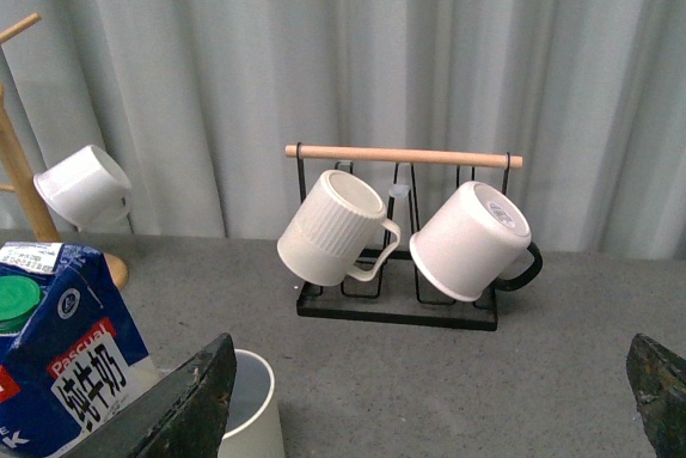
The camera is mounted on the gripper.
**Question:** If you ran np.flipud on the photo, which side would the wooden mug tree appear on, left or right?
**Answer:** left

**Question:** Sweeping your eyes across from the right edge, would the wooden mug tree be seen before or after the midpoint?
**Answer:** after

**Question:** Would a camera move just long enough to touch the green cap located at <19, 292> be too short to touch the wooden mug tree?
**Answer:** yes

